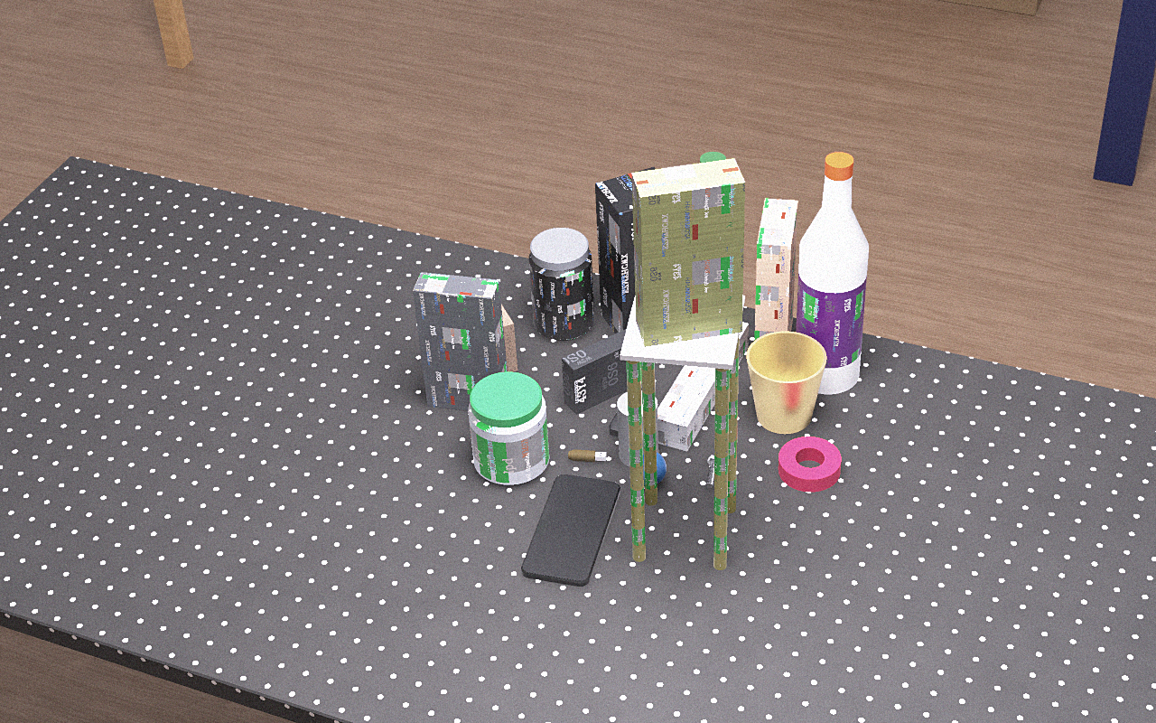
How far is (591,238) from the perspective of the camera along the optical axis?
3.63 meters

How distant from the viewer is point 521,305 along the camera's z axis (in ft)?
7.44

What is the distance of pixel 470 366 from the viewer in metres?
2.07

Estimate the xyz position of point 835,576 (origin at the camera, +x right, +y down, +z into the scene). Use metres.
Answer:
(0.268, 0.223, 1.902)

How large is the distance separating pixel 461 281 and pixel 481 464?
0.20 metres

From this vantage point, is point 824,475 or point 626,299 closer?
point 824,475

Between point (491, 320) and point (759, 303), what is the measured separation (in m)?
0.32

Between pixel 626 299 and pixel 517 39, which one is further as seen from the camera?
pixel 517 39

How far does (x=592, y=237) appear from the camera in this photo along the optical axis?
11.918 ft

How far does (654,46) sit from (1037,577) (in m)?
2.49

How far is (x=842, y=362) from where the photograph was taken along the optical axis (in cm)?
208.7

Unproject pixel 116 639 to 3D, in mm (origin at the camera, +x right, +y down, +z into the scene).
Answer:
(-474, 286, 1879)

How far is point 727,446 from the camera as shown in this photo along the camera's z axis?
70.98 inches

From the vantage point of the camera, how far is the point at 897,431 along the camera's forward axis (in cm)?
206.4

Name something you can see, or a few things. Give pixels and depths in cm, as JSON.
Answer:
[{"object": "jar", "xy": [508, 428], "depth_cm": 196.8}]

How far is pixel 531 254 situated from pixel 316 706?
61.8 cm

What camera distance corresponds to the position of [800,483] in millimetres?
1991

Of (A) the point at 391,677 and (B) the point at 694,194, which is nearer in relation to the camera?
(B) the point at 694,194
